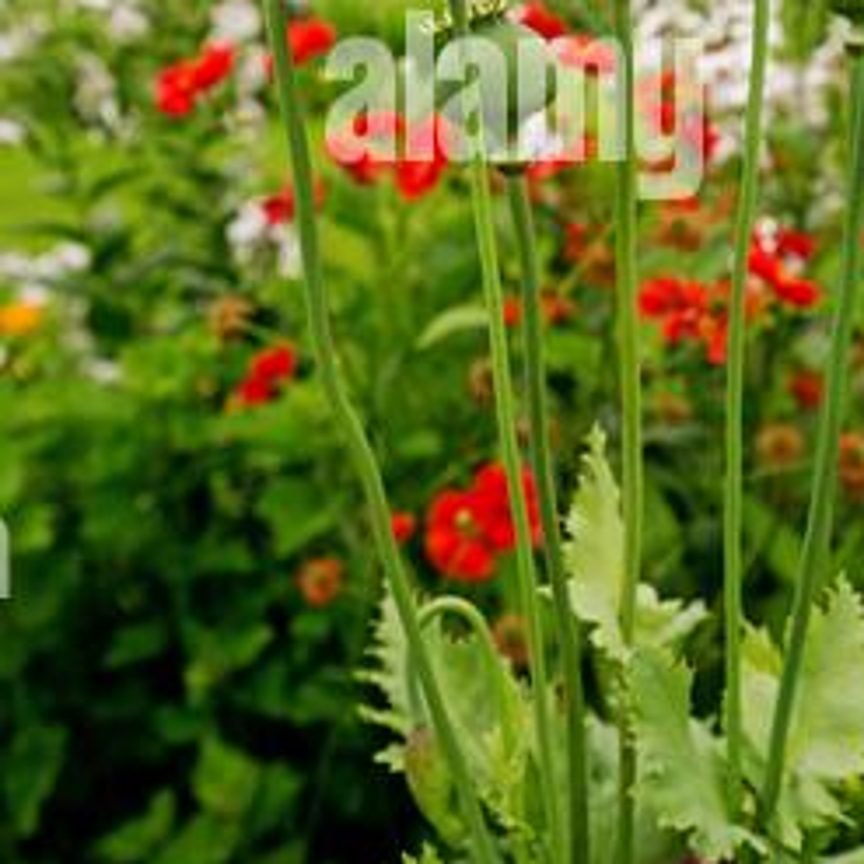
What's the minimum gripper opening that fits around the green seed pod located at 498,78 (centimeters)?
3.2 centimetres

